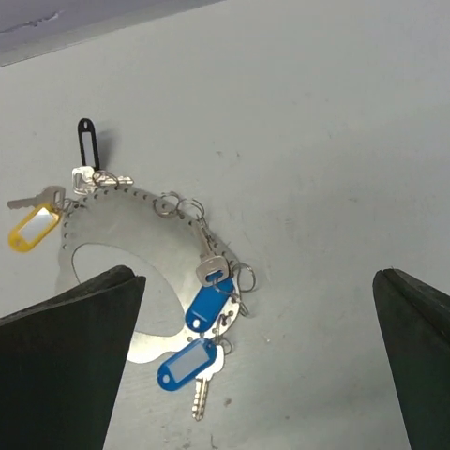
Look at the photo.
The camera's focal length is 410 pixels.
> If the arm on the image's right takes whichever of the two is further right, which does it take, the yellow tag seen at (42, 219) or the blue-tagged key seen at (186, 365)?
the blue-tagged key
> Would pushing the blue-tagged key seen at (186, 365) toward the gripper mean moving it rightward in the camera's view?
yes
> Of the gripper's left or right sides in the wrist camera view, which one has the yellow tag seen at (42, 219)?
left
